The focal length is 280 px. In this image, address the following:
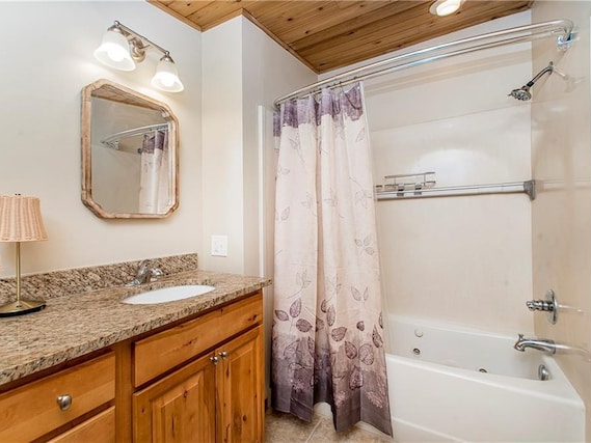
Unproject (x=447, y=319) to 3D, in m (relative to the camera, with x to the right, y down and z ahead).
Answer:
(1.09, 0.71, 2.06)

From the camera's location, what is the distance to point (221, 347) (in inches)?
44.4

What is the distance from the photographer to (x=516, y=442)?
50.0 inches

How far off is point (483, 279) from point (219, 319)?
5.95ft

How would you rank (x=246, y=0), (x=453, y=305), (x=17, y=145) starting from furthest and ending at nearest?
(x=453, y=305) > (x=246, y=0) > (x=17, y=145)

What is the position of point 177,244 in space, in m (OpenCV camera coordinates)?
(-0.72, 0.14, 1.62)

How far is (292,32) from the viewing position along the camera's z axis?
1908 mm

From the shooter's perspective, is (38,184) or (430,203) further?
(430,203)

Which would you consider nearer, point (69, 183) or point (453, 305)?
point (69, 183)

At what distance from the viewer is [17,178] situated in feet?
3.29

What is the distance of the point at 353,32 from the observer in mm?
1962

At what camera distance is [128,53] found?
1266 millimetres

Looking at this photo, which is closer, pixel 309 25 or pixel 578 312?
pixel 578 312

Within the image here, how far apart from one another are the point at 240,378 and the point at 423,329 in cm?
145

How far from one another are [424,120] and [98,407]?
2.42m

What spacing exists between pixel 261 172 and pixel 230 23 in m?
0.95

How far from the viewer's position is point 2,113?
97 centimetres

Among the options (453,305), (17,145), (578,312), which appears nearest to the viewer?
(17,145)

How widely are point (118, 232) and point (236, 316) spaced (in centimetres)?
73

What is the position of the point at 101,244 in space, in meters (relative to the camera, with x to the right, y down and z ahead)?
(-0.93, 0.11, 1.26)

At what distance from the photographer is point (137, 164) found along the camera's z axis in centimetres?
142

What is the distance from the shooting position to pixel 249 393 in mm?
1291

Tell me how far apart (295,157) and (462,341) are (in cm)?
169
